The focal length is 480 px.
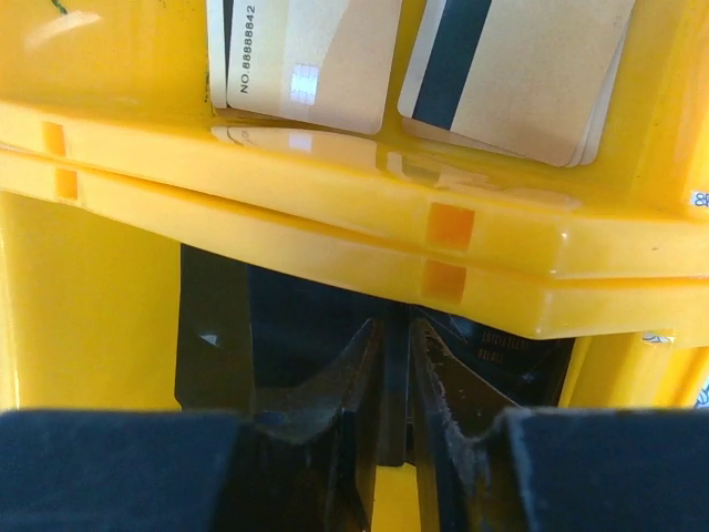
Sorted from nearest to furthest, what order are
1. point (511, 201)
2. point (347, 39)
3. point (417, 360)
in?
point (511, 201) → point (417, 360) → point (347, 39)

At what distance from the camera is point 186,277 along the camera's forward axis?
0.605 feet

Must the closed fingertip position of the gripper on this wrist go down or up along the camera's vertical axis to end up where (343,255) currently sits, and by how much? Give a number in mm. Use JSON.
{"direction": "up", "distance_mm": 22}

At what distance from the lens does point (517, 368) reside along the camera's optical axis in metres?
0.15

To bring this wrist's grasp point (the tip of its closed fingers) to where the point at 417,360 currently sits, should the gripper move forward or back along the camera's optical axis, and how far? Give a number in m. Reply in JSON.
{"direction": "back", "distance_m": 0.033}

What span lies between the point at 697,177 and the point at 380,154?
6.5 cm

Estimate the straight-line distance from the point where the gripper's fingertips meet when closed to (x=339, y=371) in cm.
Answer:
5.0

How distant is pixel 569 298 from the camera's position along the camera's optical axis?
73 millimetres

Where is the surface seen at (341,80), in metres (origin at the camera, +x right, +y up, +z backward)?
(-0.003, 0.054, -0.140)

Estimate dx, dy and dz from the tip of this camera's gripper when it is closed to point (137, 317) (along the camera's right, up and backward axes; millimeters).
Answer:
(-87, 2, -23)

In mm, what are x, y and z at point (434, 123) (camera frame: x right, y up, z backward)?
(25, 43, -144)

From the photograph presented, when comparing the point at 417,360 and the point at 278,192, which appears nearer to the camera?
the point at 278,192

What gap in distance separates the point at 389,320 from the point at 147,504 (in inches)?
4.99

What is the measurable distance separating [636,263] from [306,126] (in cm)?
10.4

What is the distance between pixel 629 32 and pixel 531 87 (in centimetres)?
2.8

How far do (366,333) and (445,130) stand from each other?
6.6cm

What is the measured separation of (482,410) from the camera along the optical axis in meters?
0.08

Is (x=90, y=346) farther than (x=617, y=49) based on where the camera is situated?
Yes

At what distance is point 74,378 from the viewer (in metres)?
0.16

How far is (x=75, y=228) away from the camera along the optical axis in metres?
0.14

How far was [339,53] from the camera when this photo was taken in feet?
0.46

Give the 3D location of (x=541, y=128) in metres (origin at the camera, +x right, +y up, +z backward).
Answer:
(0.053, 0.039, -0.132)

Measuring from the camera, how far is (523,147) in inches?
5.32

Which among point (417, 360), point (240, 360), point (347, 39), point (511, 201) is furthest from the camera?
point (240, 360)

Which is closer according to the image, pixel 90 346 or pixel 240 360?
pixel 90 346

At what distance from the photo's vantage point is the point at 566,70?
127 mm

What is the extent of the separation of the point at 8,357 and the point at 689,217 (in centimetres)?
17.0
